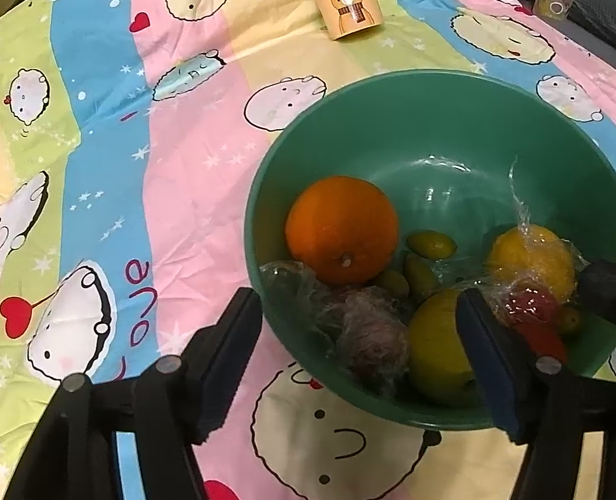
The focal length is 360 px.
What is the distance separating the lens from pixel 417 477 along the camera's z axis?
0.16m

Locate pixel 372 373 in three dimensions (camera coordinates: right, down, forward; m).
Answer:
(0.028, 0.059, 0.158)

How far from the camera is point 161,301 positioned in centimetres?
24.4

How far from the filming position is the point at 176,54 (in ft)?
1.23

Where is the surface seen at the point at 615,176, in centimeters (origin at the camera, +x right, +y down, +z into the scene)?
(17.2, -3.6, 14.0)

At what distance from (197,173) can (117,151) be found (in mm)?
138

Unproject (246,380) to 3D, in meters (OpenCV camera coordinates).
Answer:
(-0.038, 0.077, 0.199)

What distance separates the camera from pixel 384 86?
0.20 m

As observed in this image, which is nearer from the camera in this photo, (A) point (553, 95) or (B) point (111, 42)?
(A) point (553, 95)

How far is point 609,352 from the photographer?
0.350ft

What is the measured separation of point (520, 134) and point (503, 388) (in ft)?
0.63

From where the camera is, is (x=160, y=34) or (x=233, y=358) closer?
(x=233, y=358)

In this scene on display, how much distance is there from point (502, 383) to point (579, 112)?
1.180 ft

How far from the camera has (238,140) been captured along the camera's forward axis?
1.004 feet

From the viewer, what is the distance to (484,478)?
149 mm

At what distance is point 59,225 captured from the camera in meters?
0.31

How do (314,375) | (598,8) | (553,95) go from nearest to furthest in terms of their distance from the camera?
(314,375), (553,95), (598,8)

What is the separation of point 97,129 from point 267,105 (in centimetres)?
24.7

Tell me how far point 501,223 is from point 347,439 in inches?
7.02

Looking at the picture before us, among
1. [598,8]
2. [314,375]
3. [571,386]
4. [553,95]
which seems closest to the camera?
[571,386]

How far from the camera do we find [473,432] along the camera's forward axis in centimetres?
16.4

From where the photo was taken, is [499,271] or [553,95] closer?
[499,271]

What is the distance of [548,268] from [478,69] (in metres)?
0.28
